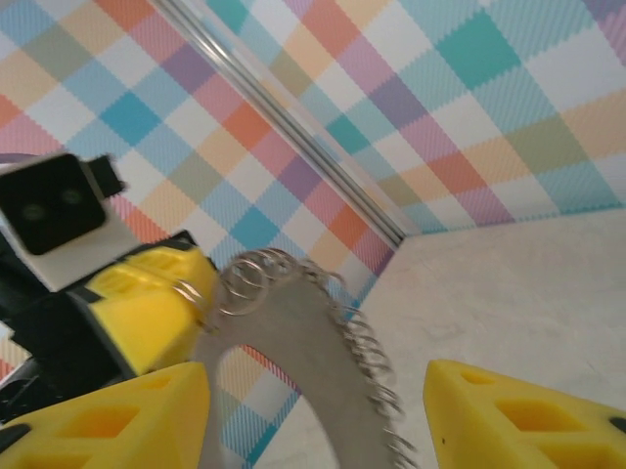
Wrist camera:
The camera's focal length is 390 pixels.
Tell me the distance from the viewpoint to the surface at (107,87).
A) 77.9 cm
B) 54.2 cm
A
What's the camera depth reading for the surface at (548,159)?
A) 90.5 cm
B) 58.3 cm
B
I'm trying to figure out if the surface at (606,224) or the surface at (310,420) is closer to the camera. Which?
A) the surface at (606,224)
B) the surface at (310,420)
A
